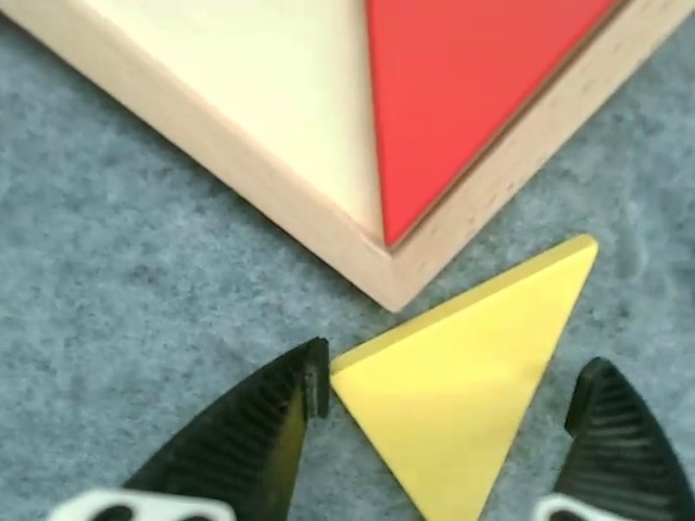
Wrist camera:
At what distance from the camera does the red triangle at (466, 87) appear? 4 inches
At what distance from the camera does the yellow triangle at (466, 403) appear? 5 inches
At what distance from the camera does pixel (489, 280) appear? 5 inches
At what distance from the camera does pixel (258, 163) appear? 4 inches
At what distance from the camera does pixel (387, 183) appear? 4 inches
